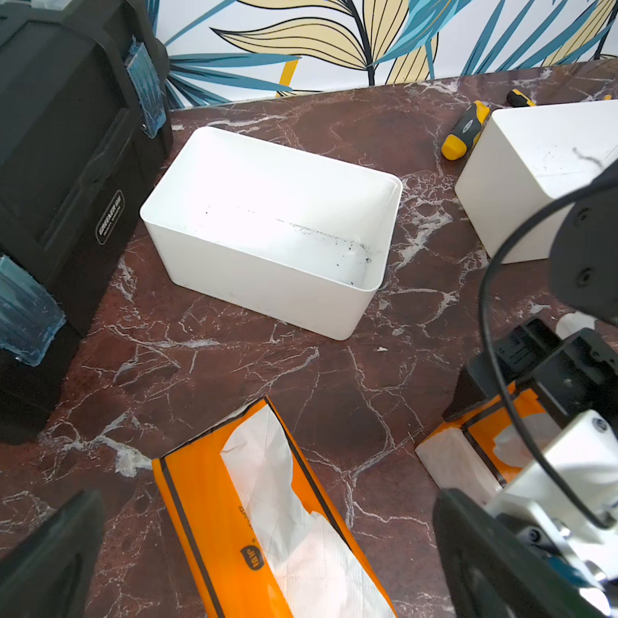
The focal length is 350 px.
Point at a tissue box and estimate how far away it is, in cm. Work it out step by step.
Pixel: (252, 511)
Edges: (196, 582), (332, 504)
Size in pixels = sqrt((332 - 196)^2 + (582 - 504)^2) = 157 px
Physical size: about 8.9 cm
Distance from the camera = focal length * physical size / size in pixels = 350 * 8.9 / 157 = 19.8 cm
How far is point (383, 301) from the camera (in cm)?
37.1
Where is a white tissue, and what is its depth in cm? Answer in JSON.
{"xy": [327, 586], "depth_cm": 19.3}
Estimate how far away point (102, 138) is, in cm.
31.3
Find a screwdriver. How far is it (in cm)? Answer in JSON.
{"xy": [465, 132], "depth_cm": 47.1}
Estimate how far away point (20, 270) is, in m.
0.233
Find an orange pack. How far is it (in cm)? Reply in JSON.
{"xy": [238, 586], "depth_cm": 19.1}
